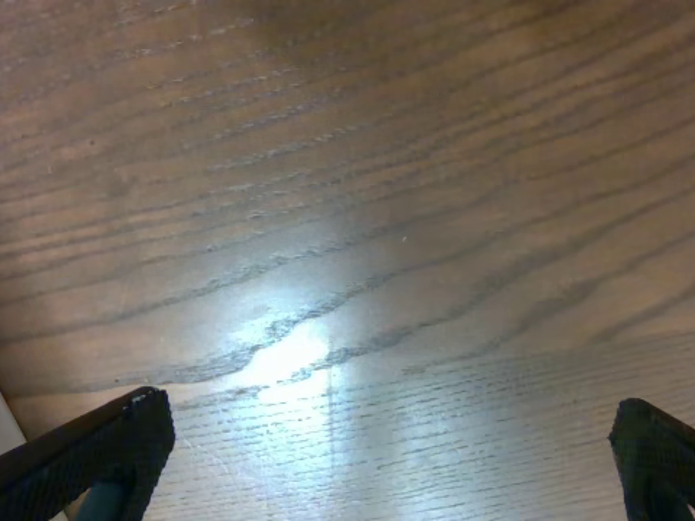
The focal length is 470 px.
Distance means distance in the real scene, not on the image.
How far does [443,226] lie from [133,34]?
0.126 metres

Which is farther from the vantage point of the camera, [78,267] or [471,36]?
[78,267]

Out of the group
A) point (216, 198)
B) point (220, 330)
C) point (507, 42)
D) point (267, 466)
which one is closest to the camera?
point (507, 42)

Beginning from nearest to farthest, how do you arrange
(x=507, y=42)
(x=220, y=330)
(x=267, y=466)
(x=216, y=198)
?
(x=507, y=42) → (x=216, y=198) → (x=220, y=330) → (x=267, y=466)

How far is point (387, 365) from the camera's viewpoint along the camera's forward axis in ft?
0.656

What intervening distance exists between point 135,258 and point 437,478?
0.166m

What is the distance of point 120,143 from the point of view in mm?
177

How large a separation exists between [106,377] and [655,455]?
0.210 metres

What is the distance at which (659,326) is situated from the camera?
182 millimetres

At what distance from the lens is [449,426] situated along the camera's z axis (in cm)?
20.8

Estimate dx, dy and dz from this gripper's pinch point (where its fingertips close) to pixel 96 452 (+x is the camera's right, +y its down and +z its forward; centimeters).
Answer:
(-4.8, -0.4, -1.6)

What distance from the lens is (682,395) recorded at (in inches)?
7.59

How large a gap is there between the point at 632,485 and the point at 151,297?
17.7 cm

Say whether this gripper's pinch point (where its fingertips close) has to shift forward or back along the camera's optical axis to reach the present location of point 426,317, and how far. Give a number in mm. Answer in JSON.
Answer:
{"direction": "forward", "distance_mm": 96}

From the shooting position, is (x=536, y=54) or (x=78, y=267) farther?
(x=78, y=267)

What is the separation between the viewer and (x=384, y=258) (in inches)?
7.20

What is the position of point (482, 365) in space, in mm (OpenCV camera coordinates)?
(58, 45, 196)

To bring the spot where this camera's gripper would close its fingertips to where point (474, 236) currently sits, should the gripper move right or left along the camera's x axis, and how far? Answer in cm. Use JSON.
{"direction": "right", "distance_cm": 4.1}

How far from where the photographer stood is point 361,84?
0.530 feet

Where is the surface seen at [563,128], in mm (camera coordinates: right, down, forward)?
(77, -47, 160)

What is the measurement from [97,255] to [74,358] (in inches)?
2.01

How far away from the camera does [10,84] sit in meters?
0.173

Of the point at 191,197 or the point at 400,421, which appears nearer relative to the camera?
the point at 191,197

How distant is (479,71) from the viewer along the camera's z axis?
0.512ft

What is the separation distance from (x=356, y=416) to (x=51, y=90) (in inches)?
6.78

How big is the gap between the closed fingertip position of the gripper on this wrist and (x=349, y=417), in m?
0.122

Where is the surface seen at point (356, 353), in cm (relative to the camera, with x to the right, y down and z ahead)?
(0.4, 3.9, 19.9)
